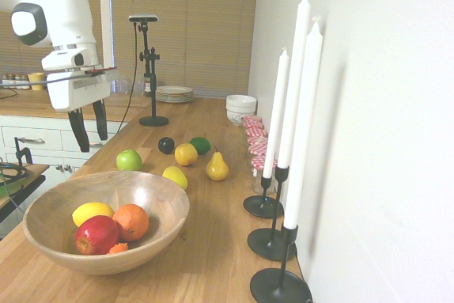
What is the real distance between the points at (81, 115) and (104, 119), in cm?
10.1
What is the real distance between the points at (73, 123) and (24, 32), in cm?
21.1
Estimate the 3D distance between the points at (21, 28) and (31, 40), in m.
0.028
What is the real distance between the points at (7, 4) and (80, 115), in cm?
37.4
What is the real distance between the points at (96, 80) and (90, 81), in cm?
3.0
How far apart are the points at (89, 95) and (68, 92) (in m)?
0.084
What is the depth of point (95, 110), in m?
0.732
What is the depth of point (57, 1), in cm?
59.4
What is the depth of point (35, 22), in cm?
61.2
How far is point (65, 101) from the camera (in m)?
0.585
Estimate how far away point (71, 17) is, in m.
0.604
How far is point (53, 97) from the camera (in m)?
0.587
